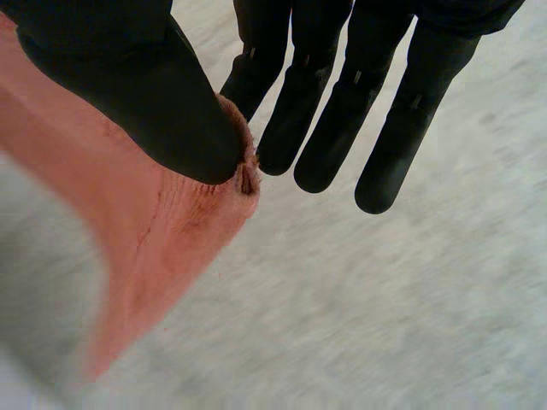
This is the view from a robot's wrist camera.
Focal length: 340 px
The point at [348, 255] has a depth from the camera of 21.7 in.
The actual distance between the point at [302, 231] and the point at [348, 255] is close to 3.3 in.
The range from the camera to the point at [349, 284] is 21.5 in.
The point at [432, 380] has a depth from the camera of 20.9 in.
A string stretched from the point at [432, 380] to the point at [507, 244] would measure 10.0 in.
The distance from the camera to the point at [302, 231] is 22.0 in.
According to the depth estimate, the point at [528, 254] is 21.6 in from the camera.
